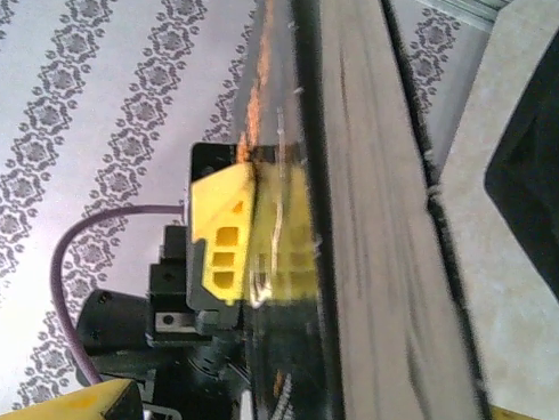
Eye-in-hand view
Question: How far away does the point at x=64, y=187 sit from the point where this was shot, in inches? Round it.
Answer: 27

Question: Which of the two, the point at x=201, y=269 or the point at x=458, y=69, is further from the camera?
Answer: point at x=458, y=69

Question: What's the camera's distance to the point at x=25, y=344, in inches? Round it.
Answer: 26

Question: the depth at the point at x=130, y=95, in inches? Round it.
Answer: 28

